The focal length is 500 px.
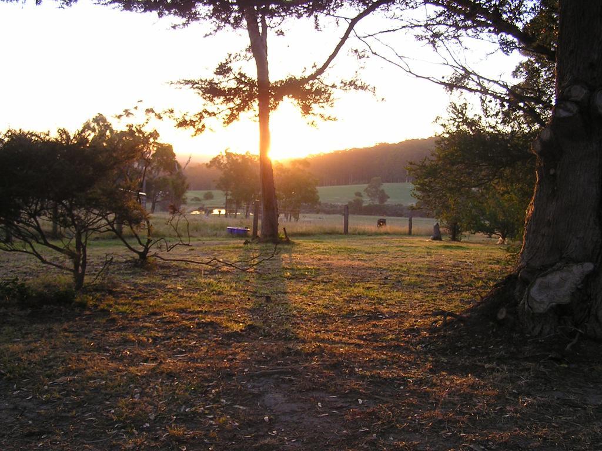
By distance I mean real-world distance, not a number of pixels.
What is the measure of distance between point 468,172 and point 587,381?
258 inches

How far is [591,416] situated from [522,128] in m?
7.27

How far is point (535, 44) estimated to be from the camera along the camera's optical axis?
6414mm

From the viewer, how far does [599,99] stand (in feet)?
13.3

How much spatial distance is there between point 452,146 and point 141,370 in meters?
7.73

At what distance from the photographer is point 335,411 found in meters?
3.23

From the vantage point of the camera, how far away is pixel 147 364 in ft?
13.3

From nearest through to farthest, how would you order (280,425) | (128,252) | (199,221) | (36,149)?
(280,425), (36,149), (128,252), (199,221)

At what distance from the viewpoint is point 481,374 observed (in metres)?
3.86

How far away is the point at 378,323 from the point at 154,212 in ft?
172

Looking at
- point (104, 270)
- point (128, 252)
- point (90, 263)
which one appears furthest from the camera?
point (128, 252)

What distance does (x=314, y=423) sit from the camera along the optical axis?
3064 millimetres

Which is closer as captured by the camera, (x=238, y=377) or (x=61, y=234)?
(x=238, y=377)

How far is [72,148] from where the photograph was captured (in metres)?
5.69

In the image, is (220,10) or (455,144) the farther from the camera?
(455,144)

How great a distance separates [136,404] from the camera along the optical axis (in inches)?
130

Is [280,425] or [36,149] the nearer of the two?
[280,425]

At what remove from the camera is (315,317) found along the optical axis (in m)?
5.75

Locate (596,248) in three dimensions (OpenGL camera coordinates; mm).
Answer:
(2409, -189, -4102)

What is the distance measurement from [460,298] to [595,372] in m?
3.29

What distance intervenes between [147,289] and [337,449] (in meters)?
5.17

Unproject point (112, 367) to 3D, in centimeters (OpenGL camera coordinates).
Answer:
(-148, -112, -396)

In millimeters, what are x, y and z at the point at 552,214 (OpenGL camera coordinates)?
(2206, 95, -4406)
